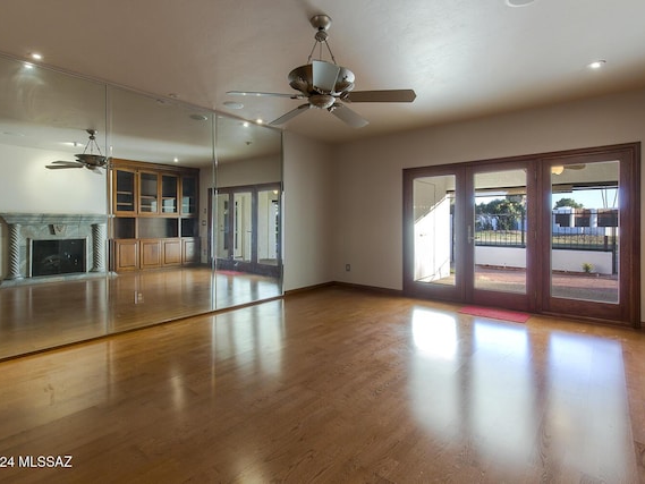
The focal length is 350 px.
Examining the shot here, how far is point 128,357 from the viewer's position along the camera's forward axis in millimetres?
3352

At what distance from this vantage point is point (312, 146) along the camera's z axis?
6569mm

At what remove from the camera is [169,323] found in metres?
4.49

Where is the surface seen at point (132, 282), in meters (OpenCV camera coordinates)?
(-2.49, 0.53, 4.72)

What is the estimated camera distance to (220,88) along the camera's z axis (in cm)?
418

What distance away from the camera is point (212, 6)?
2647 mm

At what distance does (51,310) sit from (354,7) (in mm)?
4316

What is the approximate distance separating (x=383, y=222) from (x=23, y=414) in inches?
207

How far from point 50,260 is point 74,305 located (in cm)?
57

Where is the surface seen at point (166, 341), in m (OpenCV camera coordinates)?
(-1.64, 1.05, 3.79)

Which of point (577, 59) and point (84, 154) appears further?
point (84, 154)

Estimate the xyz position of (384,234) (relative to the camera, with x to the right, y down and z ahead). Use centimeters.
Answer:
(114, -14, 636)

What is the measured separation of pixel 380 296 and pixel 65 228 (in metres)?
4.57

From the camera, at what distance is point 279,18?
2.77 m

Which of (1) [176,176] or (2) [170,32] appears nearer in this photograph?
(2) [170,32]

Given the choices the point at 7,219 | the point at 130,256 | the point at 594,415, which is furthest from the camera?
the point at 130,256

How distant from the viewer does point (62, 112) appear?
13.0 ft

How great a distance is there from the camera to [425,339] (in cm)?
378

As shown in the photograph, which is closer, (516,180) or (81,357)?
(81,357)

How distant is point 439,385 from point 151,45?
3772 millimetres

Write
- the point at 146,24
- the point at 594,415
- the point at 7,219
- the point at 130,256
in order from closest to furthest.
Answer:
the point at 594,415 < the point at 146,24 < the point at 7,219 < the point at 130,256

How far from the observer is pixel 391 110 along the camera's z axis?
4856 mm

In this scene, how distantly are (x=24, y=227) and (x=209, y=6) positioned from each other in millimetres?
3079
